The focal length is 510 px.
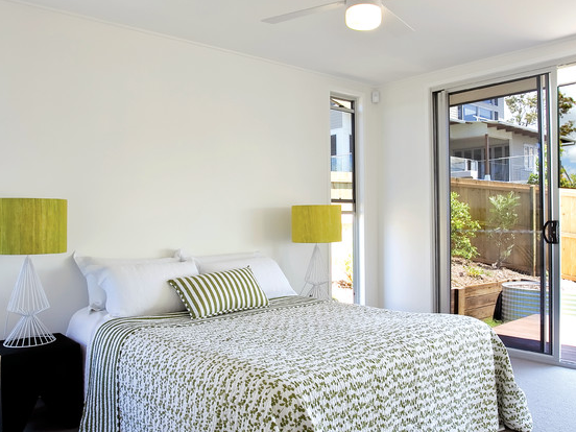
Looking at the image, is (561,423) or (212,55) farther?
(212,55)

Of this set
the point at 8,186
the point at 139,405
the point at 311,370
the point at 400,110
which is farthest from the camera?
the point at 400,110

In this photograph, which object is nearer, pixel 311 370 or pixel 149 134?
pixel 311 370

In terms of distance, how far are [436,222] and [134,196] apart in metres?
2.81

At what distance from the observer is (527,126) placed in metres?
4.18

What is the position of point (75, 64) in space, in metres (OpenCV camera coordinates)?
(-1.41, -1.01, 3.48)

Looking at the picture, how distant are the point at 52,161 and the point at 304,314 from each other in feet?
6.23

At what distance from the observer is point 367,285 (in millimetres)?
5130

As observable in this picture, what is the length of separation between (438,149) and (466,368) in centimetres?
273

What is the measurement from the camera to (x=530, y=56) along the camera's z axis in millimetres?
4105

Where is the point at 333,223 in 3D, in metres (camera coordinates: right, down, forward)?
(0.38, 0.07, 4.22)

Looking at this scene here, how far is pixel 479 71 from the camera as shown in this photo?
4459 mm

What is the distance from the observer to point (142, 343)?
102 inches

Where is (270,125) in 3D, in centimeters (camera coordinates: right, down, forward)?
(-14, -79, 451)

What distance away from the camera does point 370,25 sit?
2505 millimetres

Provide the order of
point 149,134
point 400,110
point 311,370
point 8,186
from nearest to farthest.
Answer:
point 311,370
point 8,186
point 149,134
point 400,110

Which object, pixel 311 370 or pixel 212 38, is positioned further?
pixel 212 38

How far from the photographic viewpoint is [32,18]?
3.33 metres

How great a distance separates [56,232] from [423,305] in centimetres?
337

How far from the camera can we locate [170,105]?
3.90 metres

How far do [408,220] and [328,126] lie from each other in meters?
1.22

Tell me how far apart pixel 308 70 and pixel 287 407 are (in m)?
3.54

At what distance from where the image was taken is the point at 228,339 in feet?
8.46
